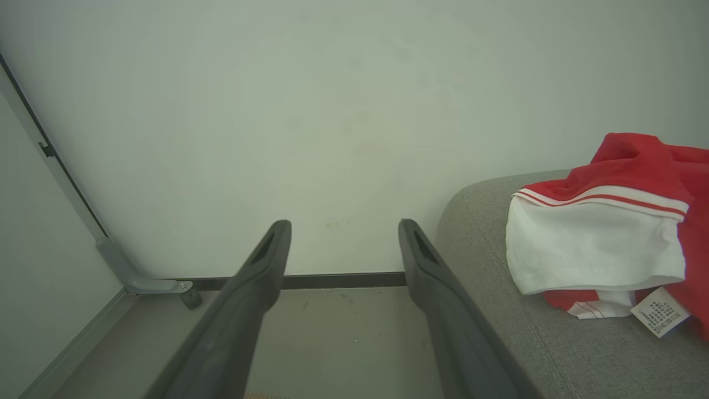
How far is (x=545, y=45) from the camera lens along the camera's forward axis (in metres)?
0.426

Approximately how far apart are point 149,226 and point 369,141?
635 millimetres

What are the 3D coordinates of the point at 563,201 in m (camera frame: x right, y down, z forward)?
(0.204, -0.018, 0.264)

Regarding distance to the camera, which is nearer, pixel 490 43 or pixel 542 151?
pixel 490 43

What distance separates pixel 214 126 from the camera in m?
0.560

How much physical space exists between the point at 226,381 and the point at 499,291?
31.1cm

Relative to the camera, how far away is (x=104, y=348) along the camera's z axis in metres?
0.684

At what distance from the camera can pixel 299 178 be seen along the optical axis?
602mm

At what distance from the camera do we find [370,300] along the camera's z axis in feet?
2.323

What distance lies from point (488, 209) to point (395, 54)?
0.302 metres

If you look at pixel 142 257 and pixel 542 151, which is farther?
pixel 142 257

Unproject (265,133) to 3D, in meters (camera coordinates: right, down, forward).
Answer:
(-0.186, -0.177, 0.557)

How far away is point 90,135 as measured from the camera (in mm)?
597

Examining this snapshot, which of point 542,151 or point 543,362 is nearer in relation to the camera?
point 543,362

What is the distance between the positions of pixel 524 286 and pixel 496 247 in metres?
0.101

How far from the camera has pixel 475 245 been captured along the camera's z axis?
376mm

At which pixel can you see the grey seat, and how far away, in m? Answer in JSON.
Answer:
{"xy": [498, 288], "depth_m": 0.305}

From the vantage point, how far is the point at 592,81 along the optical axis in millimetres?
443
